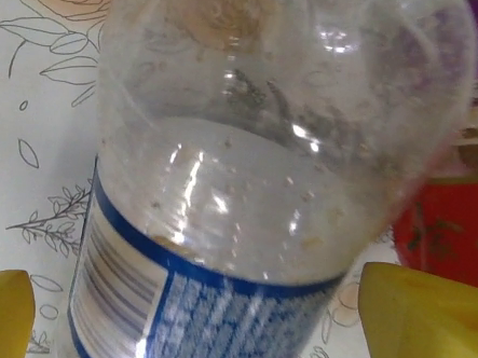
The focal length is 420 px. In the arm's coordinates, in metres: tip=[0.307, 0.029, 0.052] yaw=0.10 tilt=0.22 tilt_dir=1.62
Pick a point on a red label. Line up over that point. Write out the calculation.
Red label: pixel (463, 230)
Going straight down, the gripper lands at: (193, 287)
Gap right in the picture ≈ 0.058 m
Gap up in the picture ≈ 0.014 m
Picture right, in the arm's axes = (cos(yaw), sin(yaw)) = (cos(0.10), sin(0.10)) = (0.995, 0.100)
Picture up, in the arm's axes = (-sin(yaw), cos(yaw)) = (-0.100, 0.995)
Move = gap right · picture right + gap up · picture up = 0.058 · (0.995, 0.100) + 0.014 · (-0.100, 0.995) = (0.056, 0.020) m
New position = tip + move = (0.307, 0.029) + (0.056, 0.020) = (0.363, 0.049) m
Length of the move = √(0.056² + 0.020²) = 0.059 m
Already lined up (within 0.02 m)? 0.059 ≥ 0.02, so no
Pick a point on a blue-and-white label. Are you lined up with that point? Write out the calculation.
Blue-and-white label: pixel (163, 324)
Going straight down, the gripper lands at: (193, 287)
Gap right in the picture ≈ -0.005 m
Gap up in the picture ≈ 0.006 m (measured in the arm's xy plane; from this camera angle, the point appears below the landing spot)
Picture right, in the arm's axes = (cos(yaw), sin(yaw)) = (cos(0.10), sin(0.10)) = (0.995, 0.100)
Picture up, in the arm's axes = (-sin(yaw), cos(yaw)) = (-0.100, 0.995)
Move = gap right · picture right + gap up · picture up = -0.005 · (0.995, 0.100) + 0.006 · (-0.100, 0.995) = (-0.006, 0.005) m
New position = tip + move = (0.307, 0.029) + (-0.006, 0.005) = (0.301, 0.034) m
Length of the move = √((-0.006)² + 0.005²) = 0.008 m
Lined up (within 0.02 m)? 0.008 < 0.02, so yes
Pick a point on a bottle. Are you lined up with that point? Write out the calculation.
Bottle: pixel (281, 97)
Going straight down, the gripper lands at: (193, 287)
Gap right in the picture ≈ 0.025 m
Gap up in the picture ≈ 0.038 m
Picture right, in the arm's axes = (cos(yaw), sin(yaw)) = (cos(0.10), sin(0.10)) = (0.995, 0.100)
Picture up, in the arm's axes = (-sin(yaw), cos(yaw)) = (-0.100, 0.995)
Move = gap right · picture right + gap up · picture up = 0.025 · (0.995, 0.100) + 0.038 · (-0.100, 0.995) = (0.021, 0.040) m
New position = tip + move = (0.307, 0.029) + (0.021, 0.040) = (0.328, 0.069) m
Length of the move = √(0.021² + 0.040²) = 0.045 m
Lined up (within 0.02 m)? 0.045 ≥ 0.02, so no
